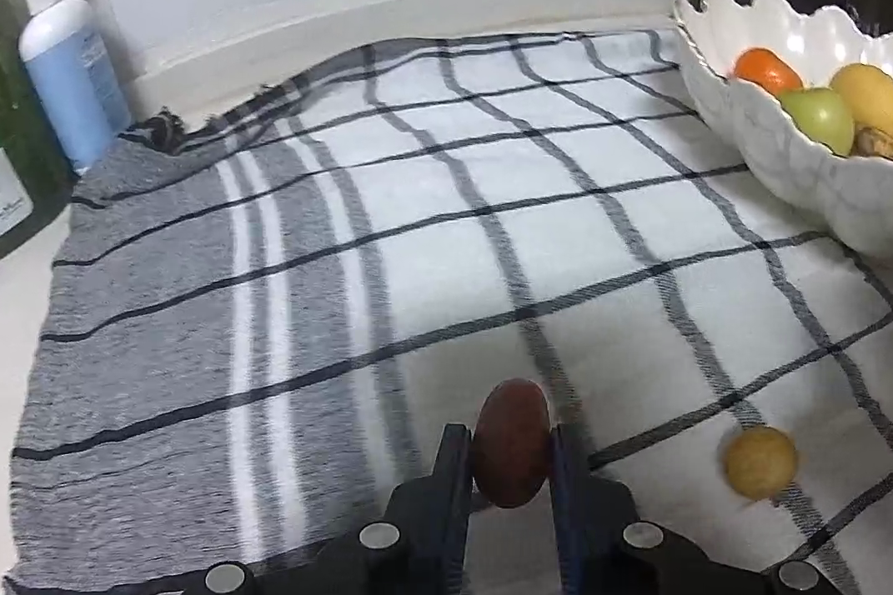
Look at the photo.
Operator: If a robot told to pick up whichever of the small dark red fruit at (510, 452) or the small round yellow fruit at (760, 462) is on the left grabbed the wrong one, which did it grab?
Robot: the small round yellow fruit
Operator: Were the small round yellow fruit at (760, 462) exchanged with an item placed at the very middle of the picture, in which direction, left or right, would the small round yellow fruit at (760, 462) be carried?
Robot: left
